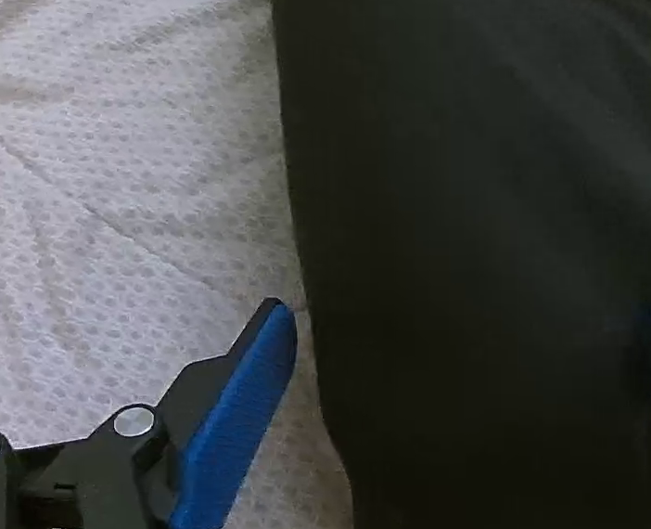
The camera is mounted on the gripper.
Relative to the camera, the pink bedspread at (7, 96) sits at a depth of 6 inches.
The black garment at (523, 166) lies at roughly 4 inches from the camera.
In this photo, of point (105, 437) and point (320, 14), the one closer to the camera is point (105, 437).
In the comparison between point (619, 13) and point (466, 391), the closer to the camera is point (466, 391).
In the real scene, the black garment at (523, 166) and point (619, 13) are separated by 4 inches, point to point.
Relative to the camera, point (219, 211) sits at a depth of 6 inches.
